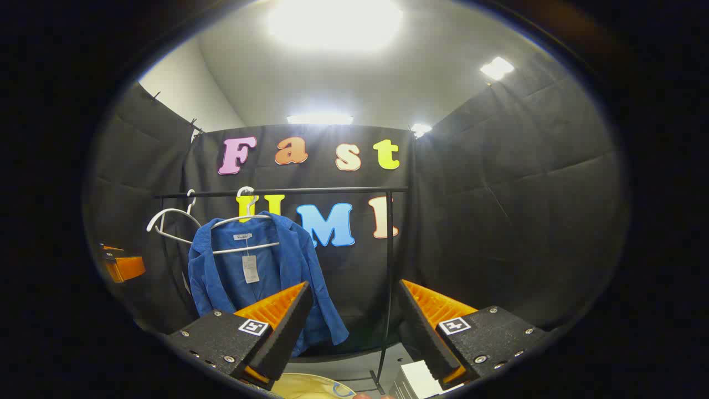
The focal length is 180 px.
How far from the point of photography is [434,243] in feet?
3.07

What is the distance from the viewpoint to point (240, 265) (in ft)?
1.22

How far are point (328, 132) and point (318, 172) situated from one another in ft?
1.14

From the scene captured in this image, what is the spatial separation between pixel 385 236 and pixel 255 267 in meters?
0.83

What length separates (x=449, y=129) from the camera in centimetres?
88.5

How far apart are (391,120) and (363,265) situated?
252.1 centimetres

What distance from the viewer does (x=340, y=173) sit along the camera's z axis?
113.1 cm

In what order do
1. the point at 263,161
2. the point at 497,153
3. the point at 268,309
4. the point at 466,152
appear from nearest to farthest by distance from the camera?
the point at 268,309 → the point at 497,153 → the point at 466,152 → the point at 263,161

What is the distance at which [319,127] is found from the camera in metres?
1.14

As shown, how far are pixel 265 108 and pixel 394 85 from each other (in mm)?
1935

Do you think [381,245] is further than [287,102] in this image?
No

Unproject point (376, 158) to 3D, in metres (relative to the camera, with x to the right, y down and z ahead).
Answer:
(0.143, -0.365, 1.207)

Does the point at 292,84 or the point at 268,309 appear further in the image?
the point at 292,84

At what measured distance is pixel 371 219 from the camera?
112.3 centimetres

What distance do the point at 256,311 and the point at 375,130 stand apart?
138.2 cm

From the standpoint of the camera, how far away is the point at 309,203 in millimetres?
1054

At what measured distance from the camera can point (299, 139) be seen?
3.589 feet

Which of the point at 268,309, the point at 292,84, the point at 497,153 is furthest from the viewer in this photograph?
the point at 292,84

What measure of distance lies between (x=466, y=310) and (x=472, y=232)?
2.588 ft

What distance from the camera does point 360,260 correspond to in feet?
3.46

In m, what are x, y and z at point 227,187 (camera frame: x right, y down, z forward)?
(-0.828, -0.124, 0.925)

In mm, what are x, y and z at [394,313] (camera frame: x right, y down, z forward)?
(257, 831, 951)

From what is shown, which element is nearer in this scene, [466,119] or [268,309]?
[268,309]
